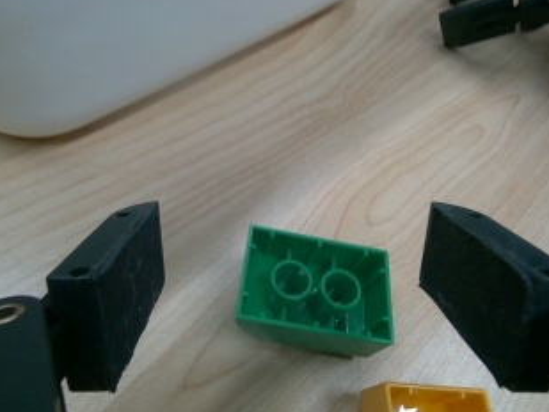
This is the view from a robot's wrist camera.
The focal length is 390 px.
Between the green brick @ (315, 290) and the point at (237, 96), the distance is five inches.
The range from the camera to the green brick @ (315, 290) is four inches.
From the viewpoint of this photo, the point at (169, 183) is six inches away.
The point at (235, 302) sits five inches from the camera.
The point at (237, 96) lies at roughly eight inches from the camera.
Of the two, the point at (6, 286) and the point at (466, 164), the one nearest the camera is the point at (6, 286).
